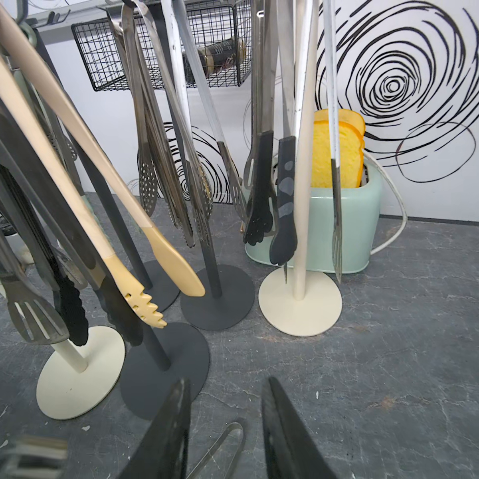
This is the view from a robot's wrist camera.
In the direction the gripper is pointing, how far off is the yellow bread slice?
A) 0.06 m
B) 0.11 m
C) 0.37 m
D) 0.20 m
C
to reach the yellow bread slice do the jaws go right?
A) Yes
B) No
A
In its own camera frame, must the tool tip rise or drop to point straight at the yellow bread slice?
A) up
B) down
A
